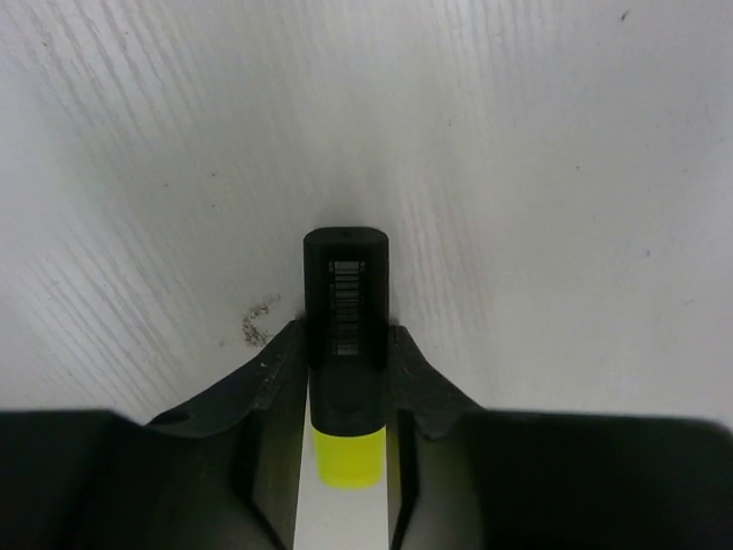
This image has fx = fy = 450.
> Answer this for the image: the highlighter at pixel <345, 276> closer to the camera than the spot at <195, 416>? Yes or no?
No.
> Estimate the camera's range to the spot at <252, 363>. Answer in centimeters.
10.6 cm.
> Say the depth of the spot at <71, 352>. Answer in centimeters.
14.8 cm.
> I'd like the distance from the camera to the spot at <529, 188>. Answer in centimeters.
12.9 cm.
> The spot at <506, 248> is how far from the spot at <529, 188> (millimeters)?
20 mm.
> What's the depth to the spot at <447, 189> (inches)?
5.0 in.
